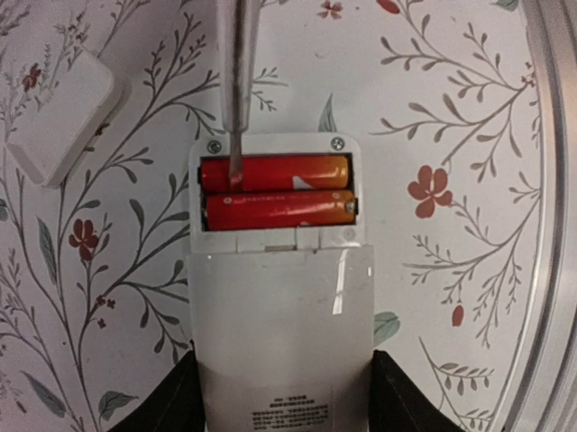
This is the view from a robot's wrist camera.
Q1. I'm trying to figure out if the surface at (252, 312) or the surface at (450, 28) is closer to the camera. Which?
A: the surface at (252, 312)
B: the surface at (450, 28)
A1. A: the surface at (252, 312)

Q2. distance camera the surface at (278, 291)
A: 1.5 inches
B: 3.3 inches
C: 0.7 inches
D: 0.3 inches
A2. B: 3.3 inches

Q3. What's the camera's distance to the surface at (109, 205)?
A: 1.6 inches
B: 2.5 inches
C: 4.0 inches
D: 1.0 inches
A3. C: 4.0 inches

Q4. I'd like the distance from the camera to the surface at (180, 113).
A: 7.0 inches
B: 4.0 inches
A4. B: 4.0 inches

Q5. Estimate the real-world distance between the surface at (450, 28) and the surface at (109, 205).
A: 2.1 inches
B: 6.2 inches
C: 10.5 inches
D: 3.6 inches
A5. B: 6.2 inches

